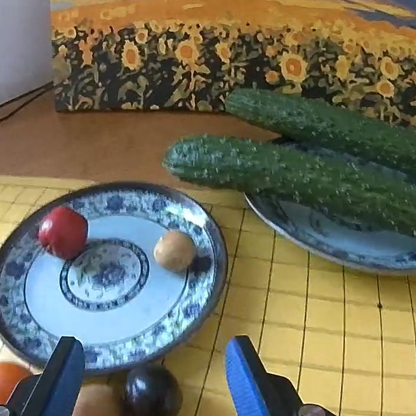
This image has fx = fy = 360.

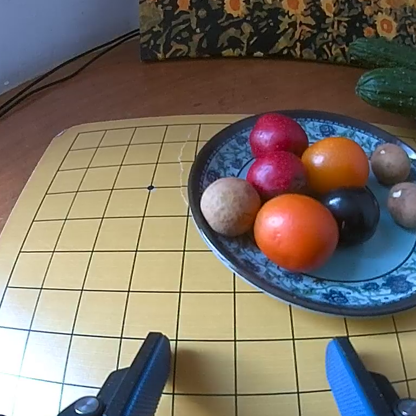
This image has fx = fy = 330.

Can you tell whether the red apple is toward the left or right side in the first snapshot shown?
left
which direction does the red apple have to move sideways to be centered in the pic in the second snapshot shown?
left
